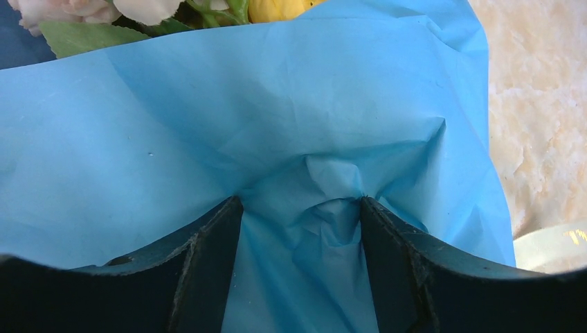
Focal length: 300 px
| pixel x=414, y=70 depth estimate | 129 millimeters |
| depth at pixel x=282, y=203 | 128 millimeters |
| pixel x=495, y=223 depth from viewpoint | 149 millimeters |
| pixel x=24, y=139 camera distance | 108 millimeters |
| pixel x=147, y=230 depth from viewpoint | 118 millimeters |
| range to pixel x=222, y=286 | 118 millimeters |
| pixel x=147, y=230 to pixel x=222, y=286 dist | 37 millimeters |
